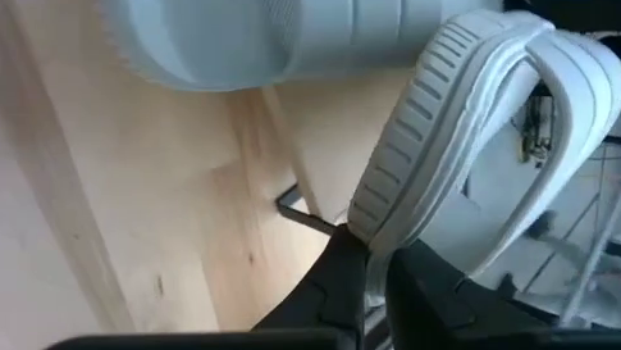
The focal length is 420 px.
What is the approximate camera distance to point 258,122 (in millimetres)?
267

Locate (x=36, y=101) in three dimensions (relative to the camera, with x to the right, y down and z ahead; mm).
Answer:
(-118, -32, 188)

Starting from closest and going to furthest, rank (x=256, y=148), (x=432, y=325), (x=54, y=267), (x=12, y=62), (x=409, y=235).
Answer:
1. (x=432, y=325)
2. (x=409, y=235)
3. (x=12, y=62)
4. (x=54, y=267)
5. (x=256, y=148)

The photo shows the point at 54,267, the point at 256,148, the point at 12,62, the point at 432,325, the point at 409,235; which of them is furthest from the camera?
the point at 256,148

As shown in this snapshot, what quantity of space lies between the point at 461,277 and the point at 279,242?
22.9 centimetres

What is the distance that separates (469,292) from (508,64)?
0.06 metres

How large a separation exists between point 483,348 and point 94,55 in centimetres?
20.7

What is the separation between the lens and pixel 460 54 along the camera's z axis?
100mm

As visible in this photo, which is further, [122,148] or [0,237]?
[122,148]

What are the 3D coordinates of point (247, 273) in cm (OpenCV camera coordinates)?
(-4.1, 6.5, 28.2)

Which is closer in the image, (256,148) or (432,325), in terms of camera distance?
(432,325)

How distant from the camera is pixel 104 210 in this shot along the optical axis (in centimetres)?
21.5

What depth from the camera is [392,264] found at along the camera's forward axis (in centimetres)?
8.7

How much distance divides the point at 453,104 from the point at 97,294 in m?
0.20

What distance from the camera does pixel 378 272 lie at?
0.298 ft

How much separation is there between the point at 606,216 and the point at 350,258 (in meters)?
5.17

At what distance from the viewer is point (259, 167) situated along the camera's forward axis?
0.27m

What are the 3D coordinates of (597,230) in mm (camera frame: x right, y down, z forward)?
(3206, 617, 4408)

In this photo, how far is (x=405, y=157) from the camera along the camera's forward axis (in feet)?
0.31

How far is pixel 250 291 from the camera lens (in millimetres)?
286

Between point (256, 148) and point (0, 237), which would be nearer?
point (0, 237)

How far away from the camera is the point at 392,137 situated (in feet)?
0.32
